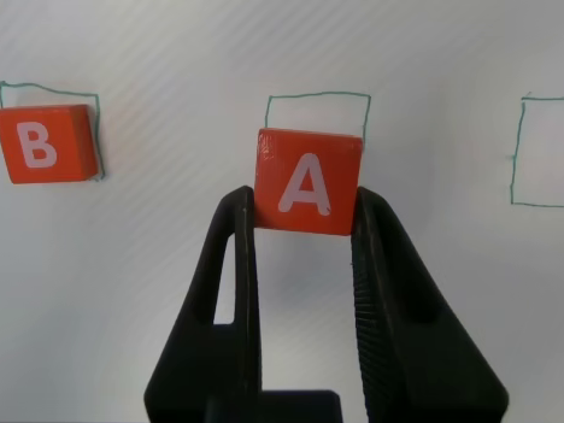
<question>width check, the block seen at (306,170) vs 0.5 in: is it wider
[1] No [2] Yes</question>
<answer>2</answer>
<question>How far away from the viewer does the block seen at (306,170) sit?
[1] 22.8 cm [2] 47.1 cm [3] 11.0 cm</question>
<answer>3</answer>
